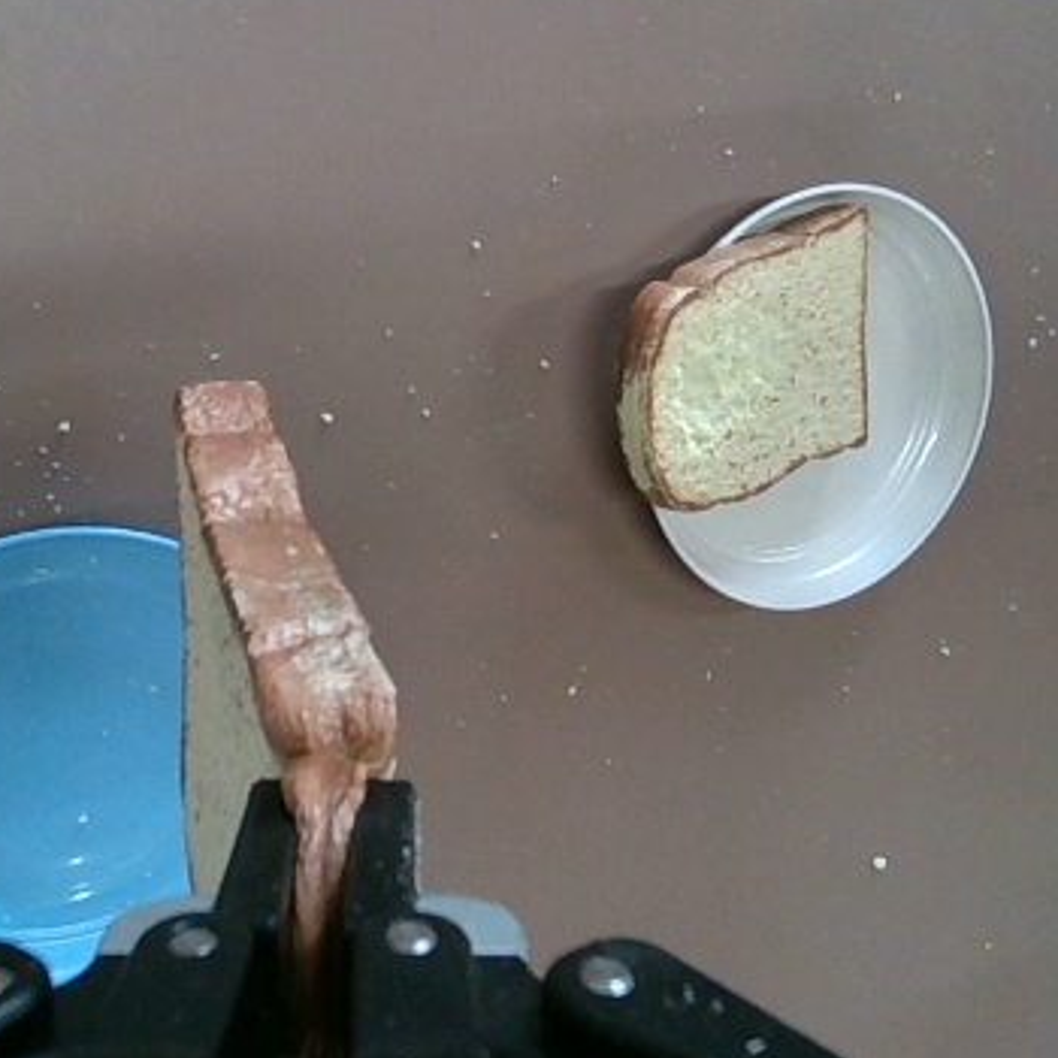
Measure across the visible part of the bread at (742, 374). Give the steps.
Real span ≈ 11.0 cm
Endpoints: (742, 240), (742, 497)
Span in pixels = 497 − 240 = 257 px
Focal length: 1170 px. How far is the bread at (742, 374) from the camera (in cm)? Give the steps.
Depth = focal length × real span / span in pixels = 1170 × 11.0 / 257 = 50.1 cm
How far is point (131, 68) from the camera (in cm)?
40.9
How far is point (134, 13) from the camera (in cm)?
40.5
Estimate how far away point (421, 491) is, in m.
0.487
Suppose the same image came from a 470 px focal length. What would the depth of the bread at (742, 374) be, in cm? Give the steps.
Depth = focal length × real span / span in pixels = 470 × 11.0 / 257 = 20.1 cm
